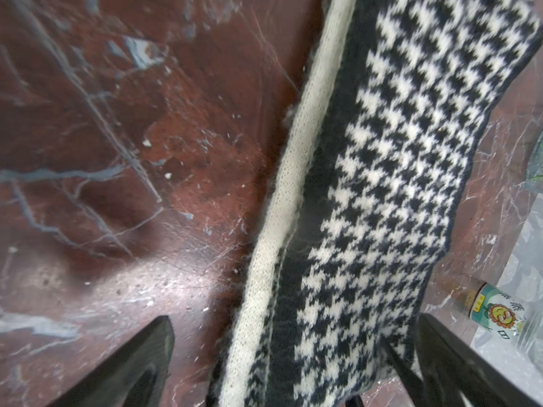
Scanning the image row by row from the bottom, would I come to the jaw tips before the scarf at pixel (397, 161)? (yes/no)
yes
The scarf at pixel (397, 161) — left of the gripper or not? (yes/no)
no
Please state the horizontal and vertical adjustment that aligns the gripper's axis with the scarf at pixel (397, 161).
7.1cm right, then 3.0cm up
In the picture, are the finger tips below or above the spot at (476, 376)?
above
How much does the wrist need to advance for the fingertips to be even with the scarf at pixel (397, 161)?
roughly 9.3cm
